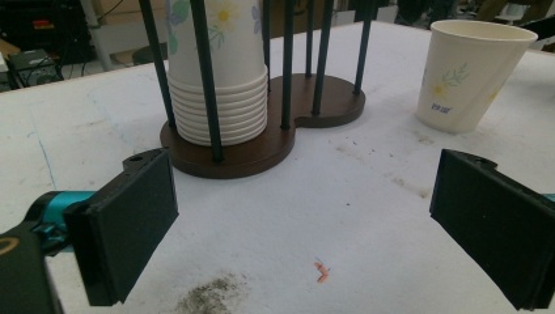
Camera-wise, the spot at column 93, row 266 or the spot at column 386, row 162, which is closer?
The spot at column 93, row 266
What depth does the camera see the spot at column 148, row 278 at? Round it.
13 cm
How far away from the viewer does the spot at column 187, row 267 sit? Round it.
14 cm
